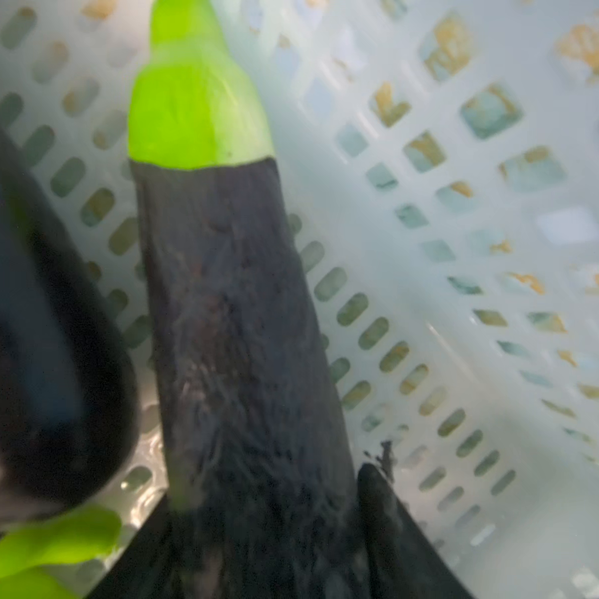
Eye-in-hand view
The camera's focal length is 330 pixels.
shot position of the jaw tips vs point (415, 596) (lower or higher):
higher
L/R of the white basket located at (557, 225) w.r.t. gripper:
right
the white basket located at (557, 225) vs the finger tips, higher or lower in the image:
higher
